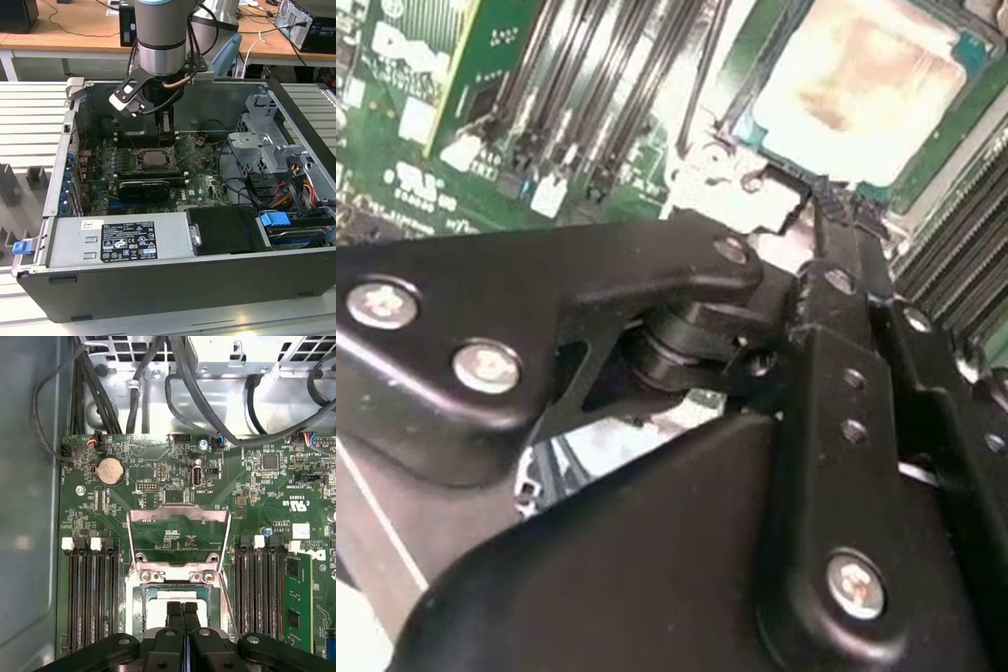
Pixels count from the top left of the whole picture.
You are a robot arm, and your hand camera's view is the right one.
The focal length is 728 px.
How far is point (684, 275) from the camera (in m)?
0.105
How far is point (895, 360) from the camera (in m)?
0.115
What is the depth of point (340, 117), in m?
0.194
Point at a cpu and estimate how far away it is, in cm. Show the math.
Pixel: (863, 88)
Opposite edges: (808, 168), (913, 4)
Apparent span = √((913 − 808)² + (168 − 4)²) = 195 px
Actual span ≈ 4.8 cm
Depth = focal length × actual span ÷ apparent span = 728 × 4.8 ÷ 195 = 17.9 cm
